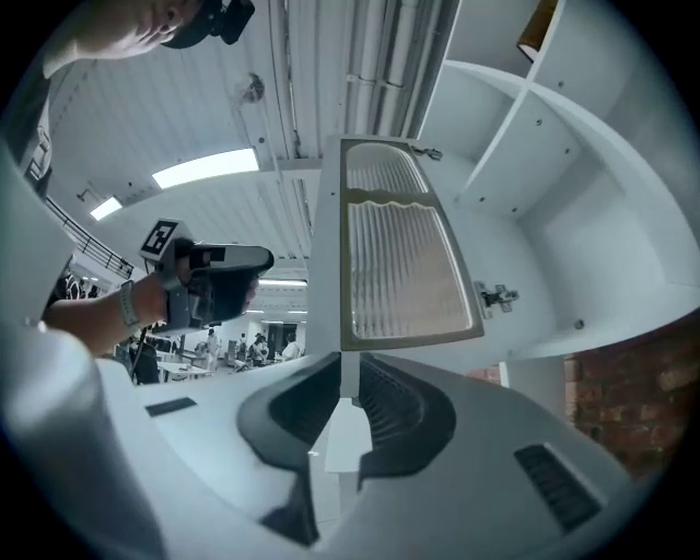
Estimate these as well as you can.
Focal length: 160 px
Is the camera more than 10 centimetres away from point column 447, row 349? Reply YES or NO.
YES
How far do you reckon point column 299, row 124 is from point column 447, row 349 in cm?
~174.7 centimetres
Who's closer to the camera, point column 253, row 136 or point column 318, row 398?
Point column 318, row 398
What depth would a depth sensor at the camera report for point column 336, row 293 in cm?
~22.4 centimetres
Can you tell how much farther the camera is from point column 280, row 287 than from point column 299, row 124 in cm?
~234.2 centimetres
